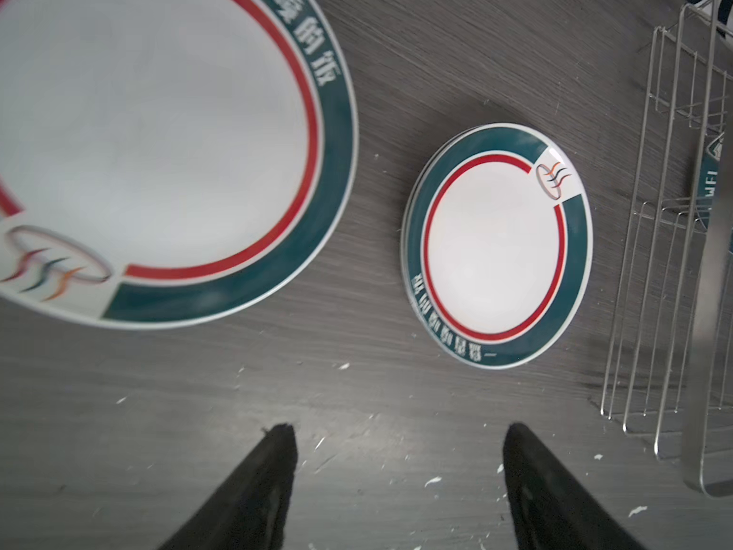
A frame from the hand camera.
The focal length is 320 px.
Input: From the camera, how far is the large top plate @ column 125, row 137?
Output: Measured from the camera, the large top plate @ column 125, row 137 is 17.9 cm away.
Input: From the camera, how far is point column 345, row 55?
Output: Measured from the camera, point column 345, row 55 is 22.9 cm away.
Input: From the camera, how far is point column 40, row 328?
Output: Measured from the camera, point column 40, row 328 is 20.5 cm away.
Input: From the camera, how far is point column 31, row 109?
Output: Measured from the camera, point column 31, row 109 is 16.6 cm away.
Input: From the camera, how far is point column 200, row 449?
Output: Measured from the camera, point column 200, row 449 is 23.4 cm away.
